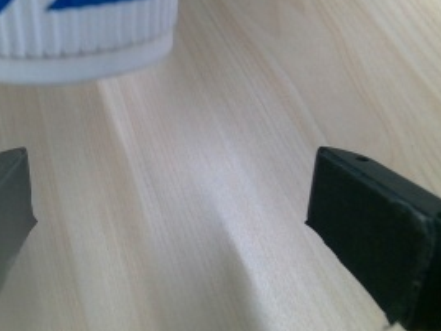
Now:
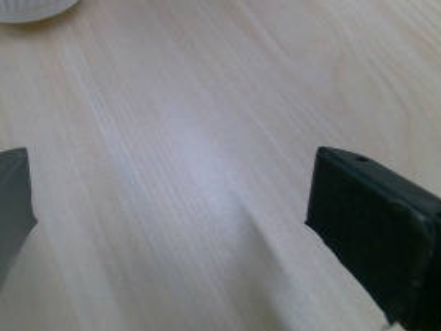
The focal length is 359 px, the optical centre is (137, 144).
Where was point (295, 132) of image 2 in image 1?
hidden
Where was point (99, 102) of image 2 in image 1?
[144, 183]
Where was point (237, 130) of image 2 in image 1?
[277, 230]
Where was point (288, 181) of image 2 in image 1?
[323, 292]
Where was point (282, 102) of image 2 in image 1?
hidden
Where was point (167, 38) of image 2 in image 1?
[215, 121]
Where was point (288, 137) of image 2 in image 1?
hidden
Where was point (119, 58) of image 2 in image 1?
[167, 137]
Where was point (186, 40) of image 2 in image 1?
[234, 125]
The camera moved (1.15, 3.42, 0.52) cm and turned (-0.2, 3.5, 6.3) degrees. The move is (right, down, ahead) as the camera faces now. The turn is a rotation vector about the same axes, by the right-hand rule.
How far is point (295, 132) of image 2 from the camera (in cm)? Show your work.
Match in image 1: hidden, so can't triangulate
Depth by eye ≈ 14.4 cm
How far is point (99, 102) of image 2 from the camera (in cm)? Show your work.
Match in image 1: (144, 183)
Lens distortion: small
Corrected for the turn = (144, 183) rotated by (0.2, -3.5, -6.3) degrees = (126, 182)
Parallax in y = 182 - 102 = 80 px
Pixels from centre = 182 - 144 = 38 px
Depth = (focal length * move down - pixels from centre * move ahead) / parallax = (359 * 3.42 - 38 * 0.52) / 80 = (1227.78 - 19.76) / 80 = 1208.02 / 80 = 15.1 cm
